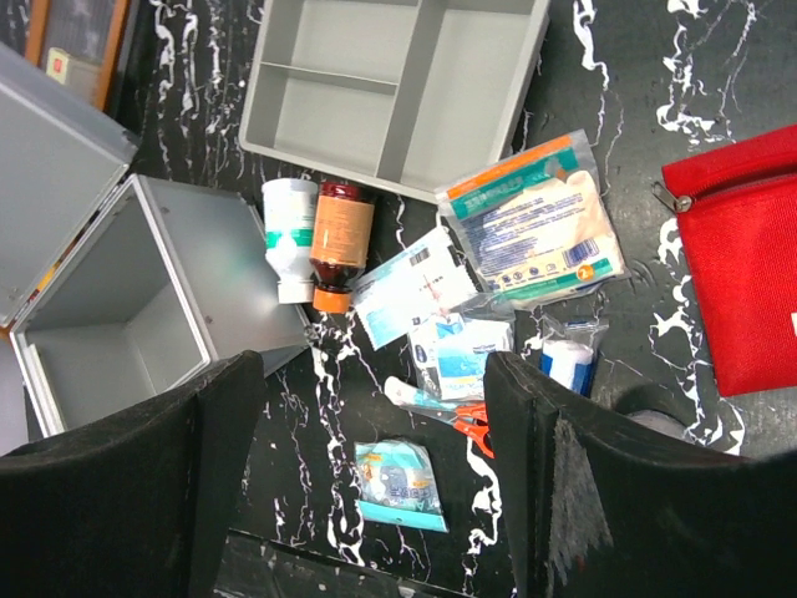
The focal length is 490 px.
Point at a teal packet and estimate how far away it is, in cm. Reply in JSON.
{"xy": [394, 467], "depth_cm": 38.6}
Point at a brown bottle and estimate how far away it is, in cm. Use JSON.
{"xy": [344, 217], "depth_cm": 36.0}
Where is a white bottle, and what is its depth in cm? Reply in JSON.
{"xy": [289, 198], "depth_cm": 39.4}
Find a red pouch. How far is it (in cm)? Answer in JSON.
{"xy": [731, 193], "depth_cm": 25.7}
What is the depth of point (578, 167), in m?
0.288
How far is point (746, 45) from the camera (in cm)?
26.8
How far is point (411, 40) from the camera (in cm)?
33.3
